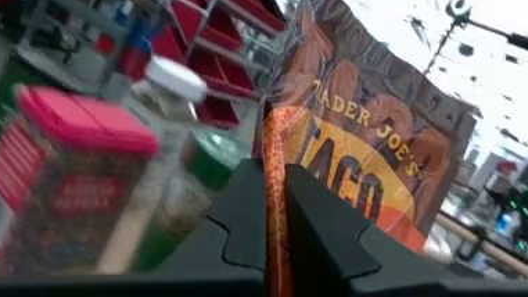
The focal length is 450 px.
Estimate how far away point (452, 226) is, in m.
1.981
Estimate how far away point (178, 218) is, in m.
0.166
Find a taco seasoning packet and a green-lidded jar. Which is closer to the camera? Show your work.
Taco seasoning packet: pixel (362, 122), depth ≈ 13.2 cm
Green-lidded jar: pixel (215, 151), depth ≈ 16.7 cm
Comparison: 13.2 < 16.7
Closer: taco seasoning packet
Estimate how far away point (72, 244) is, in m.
0.225
